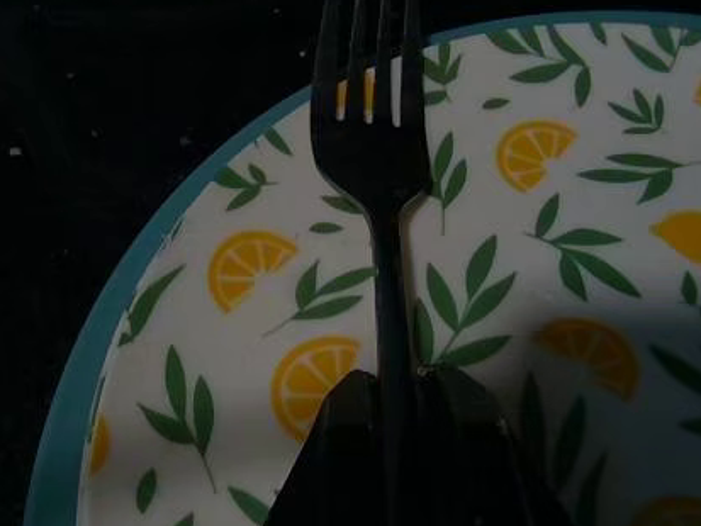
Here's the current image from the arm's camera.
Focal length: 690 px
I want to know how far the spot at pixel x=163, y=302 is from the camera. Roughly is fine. 5 inches.
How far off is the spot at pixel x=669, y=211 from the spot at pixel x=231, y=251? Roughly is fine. 3 inches.
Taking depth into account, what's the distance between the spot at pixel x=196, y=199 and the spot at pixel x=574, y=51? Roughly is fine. 4 inches.
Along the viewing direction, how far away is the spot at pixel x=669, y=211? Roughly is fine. 5 inches.
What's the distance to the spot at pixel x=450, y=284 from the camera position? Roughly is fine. 5 inches.
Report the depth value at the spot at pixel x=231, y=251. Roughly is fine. 5 inches.
